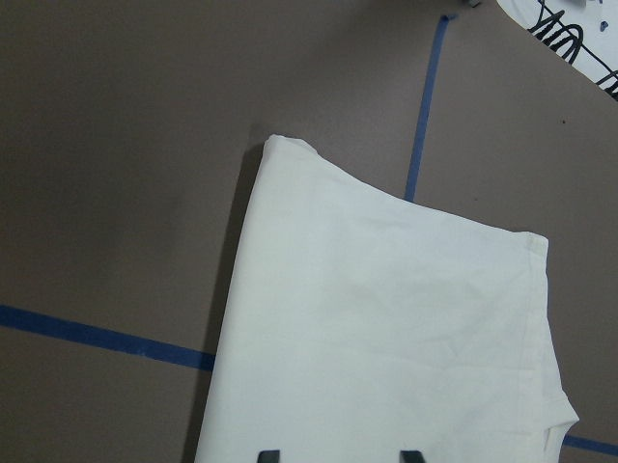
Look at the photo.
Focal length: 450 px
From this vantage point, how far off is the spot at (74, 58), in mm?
The distance between the lens and the spot at (74, 58) is 260 mm.
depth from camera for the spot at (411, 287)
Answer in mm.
Seen from the camera, the spot at (411, 287) lies at a depth of 353 mm.
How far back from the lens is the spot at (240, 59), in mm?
The estimated depth of the spot at (240, 59) from the camera is 311 mm.
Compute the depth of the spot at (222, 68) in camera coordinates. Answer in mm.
The spot at (222, 68) sits 304 mm from the camera.
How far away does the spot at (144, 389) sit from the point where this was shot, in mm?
The camera's distance to the spot at (144, 389) comes out to 251 mm.
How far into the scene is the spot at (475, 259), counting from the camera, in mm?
Seen from the camera, the spot at (475, 259) lies at a depth of 391 mm.
